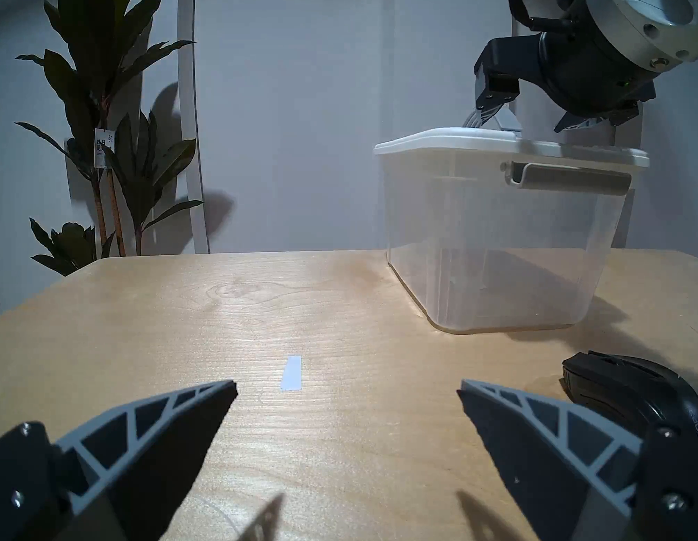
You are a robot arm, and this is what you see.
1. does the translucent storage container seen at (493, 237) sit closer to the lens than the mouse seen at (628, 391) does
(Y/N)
N.
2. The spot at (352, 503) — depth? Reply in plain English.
Maybe 143 millimeters.
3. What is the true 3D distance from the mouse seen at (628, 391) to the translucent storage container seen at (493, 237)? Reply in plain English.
I get 147 millimeters.
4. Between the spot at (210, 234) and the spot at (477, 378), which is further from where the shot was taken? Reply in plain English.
The spot at (210, 234) is the farther one.
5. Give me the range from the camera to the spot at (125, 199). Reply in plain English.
It's about 1212 millimeters away.
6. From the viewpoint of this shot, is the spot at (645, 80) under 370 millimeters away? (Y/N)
Y.
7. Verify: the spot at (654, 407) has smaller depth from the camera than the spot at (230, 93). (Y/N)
Y.
